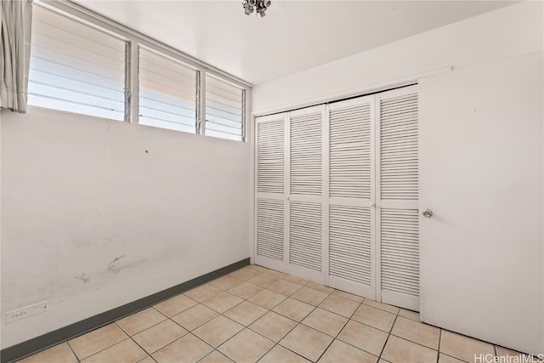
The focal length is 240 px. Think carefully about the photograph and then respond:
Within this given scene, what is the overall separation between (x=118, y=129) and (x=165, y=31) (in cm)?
102

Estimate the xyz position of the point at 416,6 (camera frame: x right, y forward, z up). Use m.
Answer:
(1.14, 1.88, 1.39)

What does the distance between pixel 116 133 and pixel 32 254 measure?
109 centimetres

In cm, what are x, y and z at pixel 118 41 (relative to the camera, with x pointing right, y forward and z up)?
(-144, 223, 132)

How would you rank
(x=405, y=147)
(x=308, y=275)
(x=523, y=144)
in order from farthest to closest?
(x=308, y=275)
(x=405, y=147)
(x=523, y=144)

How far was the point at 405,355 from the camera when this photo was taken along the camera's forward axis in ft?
5.51

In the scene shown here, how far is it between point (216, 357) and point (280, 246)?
1.68 meters

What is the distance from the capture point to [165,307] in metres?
2.33

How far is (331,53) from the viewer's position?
259cm

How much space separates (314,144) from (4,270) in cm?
289

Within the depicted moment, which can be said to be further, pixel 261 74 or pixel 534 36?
pixel 261 74

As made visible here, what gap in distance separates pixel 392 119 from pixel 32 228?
10.4ft

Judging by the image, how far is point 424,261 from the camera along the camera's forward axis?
207 centimetres

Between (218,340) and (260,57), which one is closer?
(218,340)

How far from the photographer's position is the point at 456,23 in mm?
2057

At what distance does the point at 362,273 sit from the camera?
2.57 m

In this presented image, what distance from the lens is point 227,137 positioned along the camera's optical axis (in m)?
3.26

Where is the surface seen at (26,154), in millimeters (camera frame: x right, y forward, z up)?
(-1752, 1689, 194)

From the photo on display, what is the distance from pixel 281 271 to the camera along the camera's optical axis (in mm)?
3203

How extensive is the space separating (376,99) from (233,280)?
105 inches

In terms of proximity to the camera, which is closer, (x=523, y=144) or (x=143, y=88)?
(x=523, y=144)

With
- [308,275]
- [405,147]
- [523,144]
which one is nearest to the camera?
[523,144]

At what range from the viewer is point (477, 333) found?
1838 millimetres
